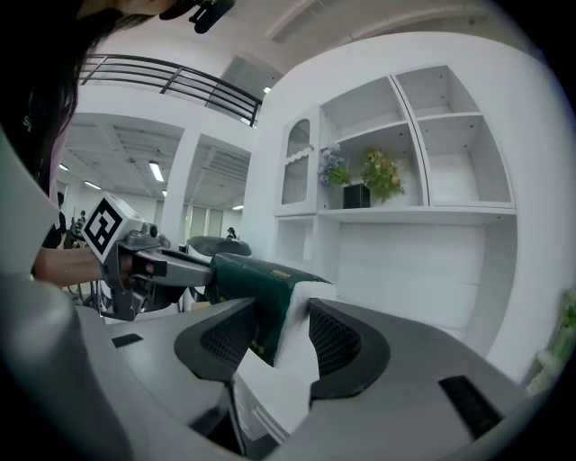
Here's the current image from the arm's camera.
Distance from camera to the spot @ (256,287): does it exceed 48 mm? Yes
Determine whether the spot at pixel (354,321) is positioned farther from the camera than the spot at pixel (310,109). No
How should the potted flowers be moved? Hold them by the pot and keep it upright so the flowers aren't crushed.
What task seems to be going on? Gripping a dark green and white object
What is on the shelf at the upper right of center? It is a flower arrangement in a dark pot.
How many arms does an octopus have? An octopus has eight arms.
